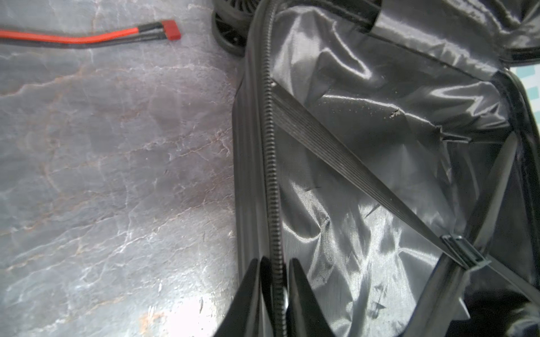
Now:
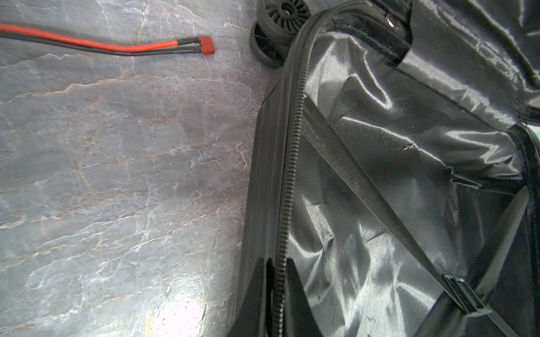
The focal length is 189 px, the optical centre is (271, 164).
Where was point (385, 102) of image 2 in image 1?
[363, 72]
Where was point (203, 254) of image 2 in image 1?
[193, 247]
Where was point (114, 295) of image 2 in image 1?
[103, 300]
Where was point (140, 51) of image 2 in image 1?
[97, 42]
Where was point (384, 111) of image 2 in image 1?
[364, 82]
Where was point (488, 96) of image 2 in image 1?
[467, 47]
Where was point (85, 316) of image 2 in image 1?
[73, 324]
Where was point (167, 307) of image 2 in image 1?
[161, 304]
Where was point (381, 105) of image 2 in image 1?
[360, 76]
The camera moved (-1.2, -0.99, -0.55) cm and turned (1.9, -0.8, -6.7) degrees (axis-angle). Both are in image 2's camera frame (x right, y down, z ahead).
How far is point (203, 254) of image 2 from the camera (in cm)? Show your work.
Match in image 1: (193, 247)
Lens distortion: small, but non-square pixels can throw off triangulation
Depth ≈ 16.2 cm
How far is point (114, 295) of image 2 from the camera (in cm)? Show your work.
Match in image 1: (103, 300)
Lens distortion: small, but non-square pixels can throw off triangulation
Depth ≈ 13.5 cm
